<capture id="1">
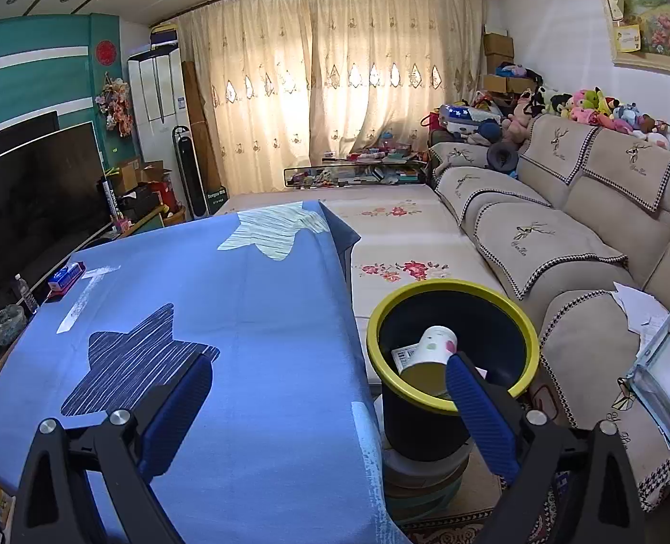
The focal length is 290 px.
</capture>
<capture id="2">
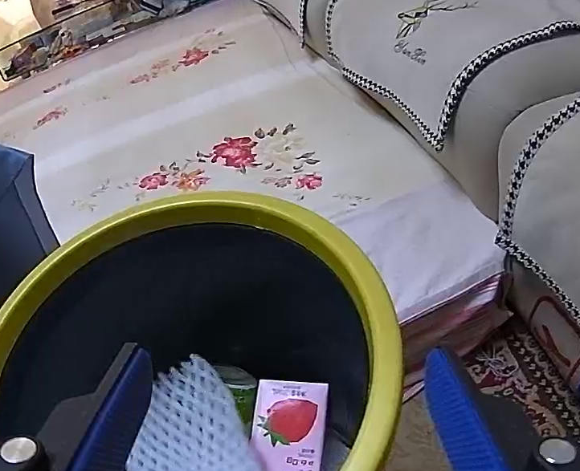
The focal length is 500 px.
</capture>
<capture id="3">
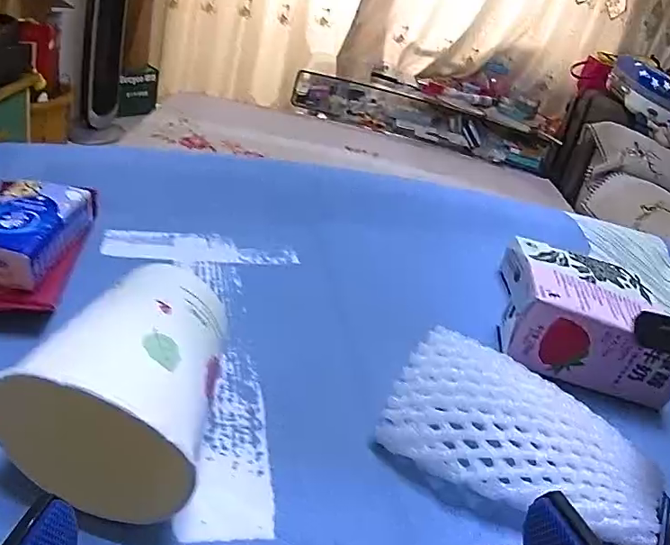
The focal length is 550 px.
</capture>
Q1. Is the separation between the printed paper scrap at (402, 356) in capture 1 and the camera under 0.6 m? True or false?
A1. True.

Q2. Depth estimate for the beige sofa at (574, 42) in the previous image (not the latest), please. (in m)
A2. Looks like 0.729 m.

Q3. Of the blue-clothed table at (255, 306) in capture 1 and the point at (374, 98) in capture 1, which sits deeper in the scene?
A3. The point at (374, 98) in capture 1 is deeper.

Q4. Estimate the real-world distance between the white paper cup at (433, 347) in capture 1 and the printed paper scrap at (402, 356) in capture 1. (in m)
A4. Best guess: 0.062 m.

